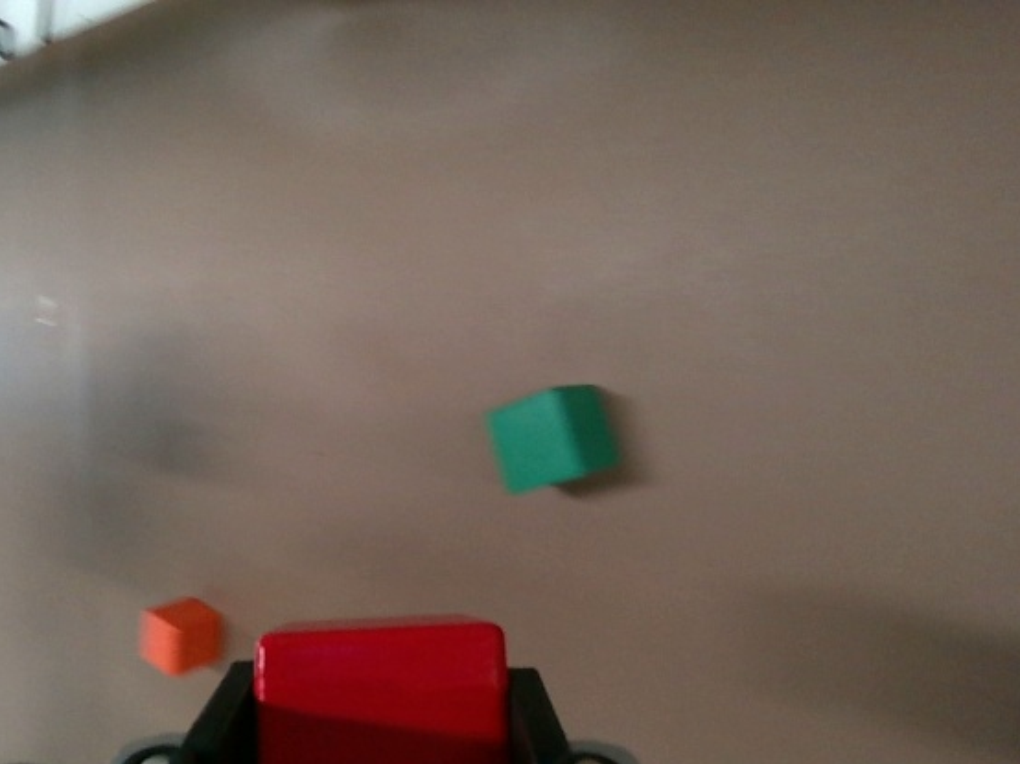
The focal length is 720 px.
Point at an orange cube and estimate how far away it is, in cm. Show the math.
Position in the image: (181, 636)
Endpoints: (138, 649), (225, 624)
Size in the image = sqrt((225 - 138)**2 + (649 - 624)**2) = 91 px
Real size ~ 8.3 cm
Distance from the camera = focal length * real size / size in the image = 720 * 8.3 / 91 = 65.7 cm
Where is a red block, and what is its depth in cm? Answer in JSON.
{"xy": [380, 728], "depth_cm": 13.5}
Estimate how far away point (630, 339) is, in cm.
39.9
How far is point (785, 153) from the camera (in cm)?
34.2
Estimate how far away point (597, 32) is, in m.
0.39
